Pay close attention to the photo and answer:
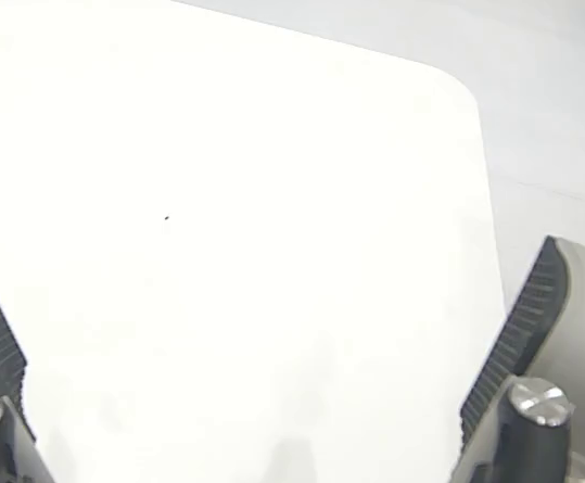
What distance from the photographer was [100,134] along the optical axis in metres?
0.369

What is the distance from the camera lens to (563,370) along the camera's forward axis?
0.087 m

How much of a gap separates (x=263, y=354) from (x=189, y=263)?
73 mm

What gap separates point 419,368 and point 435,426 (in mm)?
34

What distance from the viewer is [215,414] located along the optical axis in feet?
0.883

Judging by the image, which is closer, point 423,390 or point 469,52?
point 423,390

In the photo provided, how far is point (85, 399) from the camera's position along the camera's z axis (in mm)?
256

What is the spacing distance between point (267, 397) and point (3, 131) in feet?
0.852

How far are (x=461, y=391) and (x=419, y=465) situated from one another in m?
0.054

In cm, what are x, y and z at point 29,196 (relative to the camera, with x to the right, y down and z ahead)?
(-16.7, -3.0, 32.1)

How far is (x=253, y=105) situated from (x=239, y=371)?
228 mm

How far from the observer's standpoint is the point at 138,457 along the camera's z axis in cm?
24.7

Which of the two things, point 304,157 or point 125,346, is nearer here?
point 125,346

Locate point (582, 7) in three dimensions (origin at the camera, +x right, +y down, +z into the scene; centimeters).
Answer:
(125.3, -101.1, 235.0)

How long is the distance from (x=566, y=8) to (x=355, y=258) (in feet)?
8.073

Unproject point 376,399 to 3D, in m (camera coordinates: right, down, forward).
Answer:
(0.049, 0.087, 0.296)

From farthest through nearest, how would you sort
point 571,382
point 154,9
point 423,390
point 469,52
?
1. point 469,52
2. point 154,9
3. point 423,390
4. point 571,382

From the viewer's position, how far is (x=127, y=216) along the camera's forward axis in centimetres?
33.0

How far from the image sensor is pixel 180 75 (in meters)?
0.427

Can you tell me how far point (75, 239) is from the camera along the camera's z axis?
0.311 meters

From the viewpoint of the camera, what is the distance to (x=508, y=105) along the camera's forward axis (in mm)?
1763

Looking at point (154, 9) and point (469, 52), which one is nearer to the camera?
point (154, 9)

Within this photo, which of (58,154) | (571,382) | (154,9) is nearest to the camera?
(571,382)
